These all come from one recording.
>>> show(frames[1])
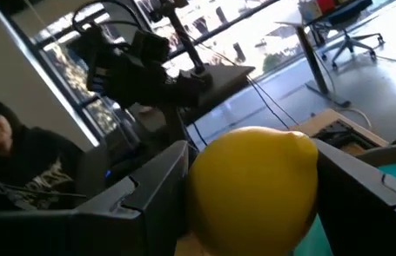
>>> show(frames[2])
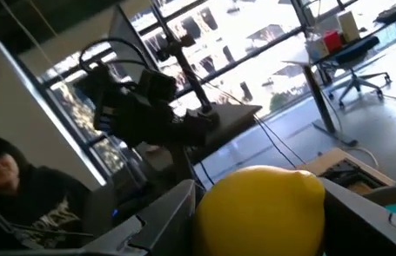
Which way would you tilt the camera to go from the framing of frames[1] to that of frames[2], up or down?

up

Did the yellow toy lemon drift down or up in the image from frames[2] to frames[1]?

up

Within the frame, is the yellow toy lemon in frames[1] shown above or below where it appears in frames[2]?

above

